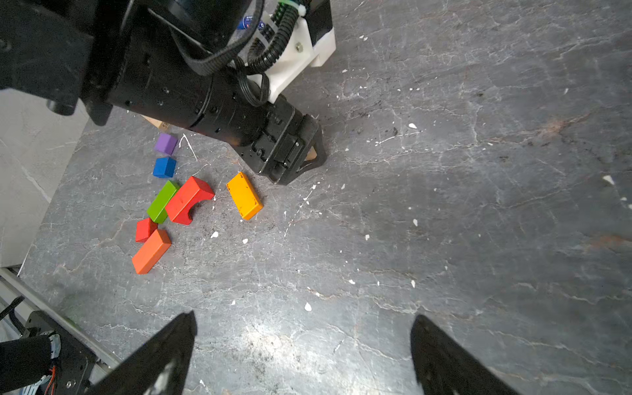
**Question:** If the gripper moved a little to the left in this view, would it get closer to the green block at <156, 211>?
**Answer:** Yes

**Question:** If you stood in front of the camera facing into its lens, which hand would be on the side of the green block at <156, 211>: right or left?
**Answer:** Right

